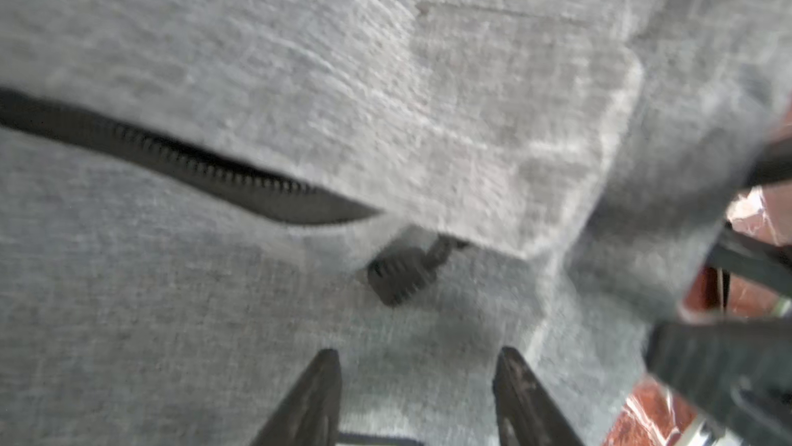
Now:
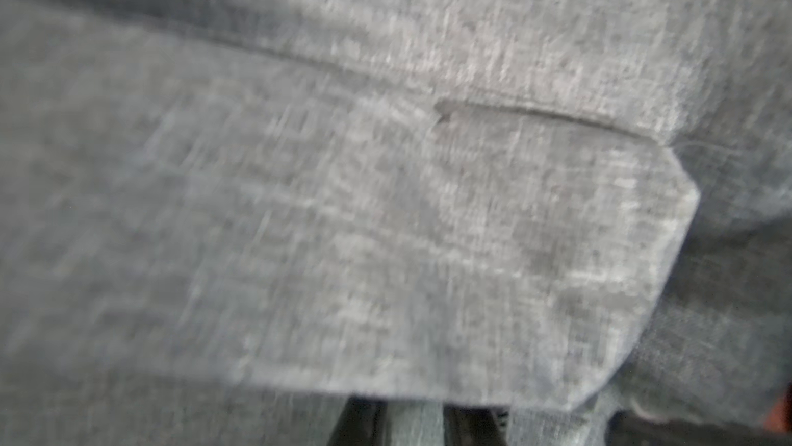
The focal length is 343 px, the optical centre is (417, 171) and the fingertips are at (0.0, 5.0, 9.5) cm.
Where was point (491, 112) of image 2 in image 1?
[466, 9]
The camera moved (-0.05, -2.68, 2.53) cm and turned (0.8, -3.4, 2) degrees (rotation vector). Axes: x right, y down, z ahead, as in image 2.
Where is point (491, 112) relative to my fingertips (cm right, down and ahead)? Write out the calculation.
Match in image 1: (466, 9)
Lens distortion: small, but non-square pixels can throw off triangulation
Depth by eye ≈ 7.7 cm
Right of the camera = (x - centre x) * depth / focal length = (491 - 417) * 7.7 / 343 = 1.7 cm
Down from the camera = (y - centre y) * depth / focal length = (112 - 171) * 7.7 / 343 = -1.3 cm
From the fingertips = (right, down, depth) - fingertips = (1.7, -1.3, 7.7) - (0.0, 5.0, 9.5) = (1.7, -6.3, -1.8) cm
Between the fingers? no
